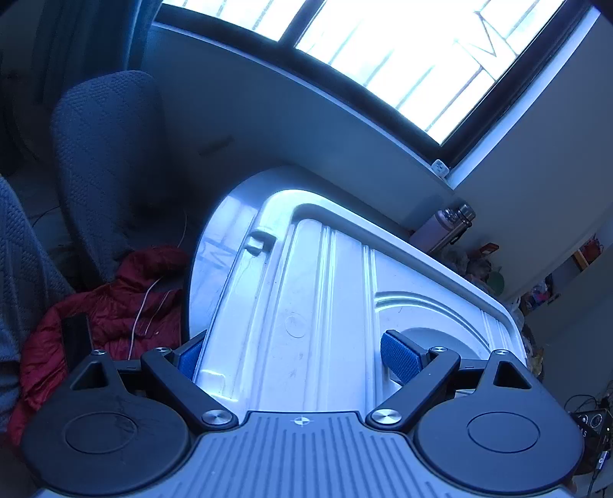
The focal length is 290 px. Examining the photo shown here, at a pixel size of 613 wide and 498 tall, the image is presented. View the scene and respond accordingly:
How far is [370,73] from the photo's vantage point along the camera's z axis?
0.82 m

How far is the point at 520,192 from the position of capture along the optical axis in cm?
85.8

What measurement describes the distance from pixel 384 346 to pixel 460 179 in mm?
975

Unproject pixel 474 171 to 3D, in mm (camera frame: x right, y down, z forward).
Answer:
(592, -327, 843)

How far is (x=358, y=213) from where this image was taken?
0.90 metres

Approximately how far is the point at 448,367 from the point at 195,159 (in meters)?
0.98

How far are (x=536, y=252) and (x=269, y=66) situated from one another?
1370mm

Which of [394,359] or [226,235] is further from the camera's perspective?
[226,235]

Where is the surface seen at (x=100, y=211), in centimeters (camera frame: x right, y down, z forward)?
(-50.2, -13.1, 56.3)

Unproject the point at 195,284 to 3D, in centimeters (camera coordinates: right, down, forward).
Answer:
(-18.0, 3.3, 44.5)

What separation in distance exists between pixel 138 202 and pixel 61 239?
27.6 centimetres

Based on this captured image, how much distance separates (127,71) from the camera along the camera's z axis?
0.48 metres

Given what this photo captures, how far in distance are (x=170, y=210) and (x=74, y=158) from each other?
42.7cm

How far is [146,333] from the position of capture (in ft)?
1.85

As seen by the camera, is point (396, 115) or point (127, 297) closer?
point (127, 297)

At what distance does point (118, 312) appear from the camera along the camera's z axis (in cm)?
55.6

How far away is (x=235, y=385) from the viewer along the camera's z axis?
0.10 metres

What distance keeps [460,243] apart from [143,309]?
44.43 inches

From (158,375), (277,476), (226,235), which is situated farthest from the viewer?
(226,235)

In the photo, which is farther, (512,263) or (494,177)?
(512,263)

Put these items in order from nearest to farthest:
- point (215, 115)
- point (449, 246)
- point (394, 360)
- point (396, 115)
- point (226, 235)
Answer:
point (394, 360) → point (226, 235) → point (215, 115) → point (396, 115) → point (449, 246)

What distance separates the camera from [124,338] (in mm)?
533

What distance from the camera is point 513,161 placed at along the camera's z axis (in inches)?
30.78
